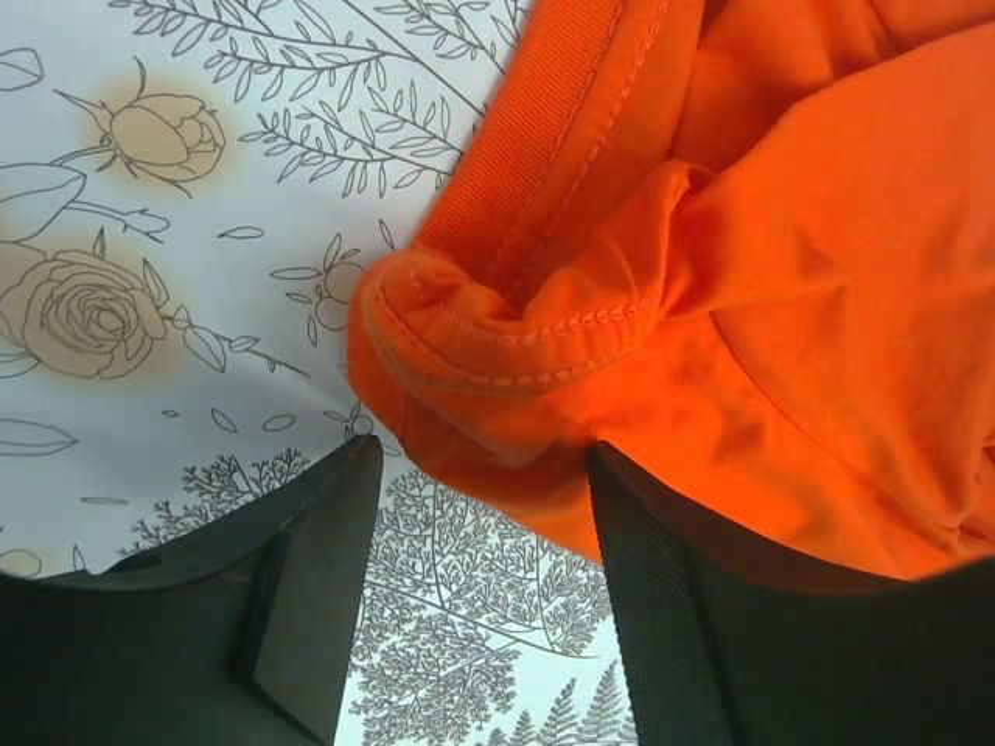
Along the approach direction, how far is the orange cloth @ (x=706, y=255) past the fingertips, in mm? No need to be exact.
25 millimetres

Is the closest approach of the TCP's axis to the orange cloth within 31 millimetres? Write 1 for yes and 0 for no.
0

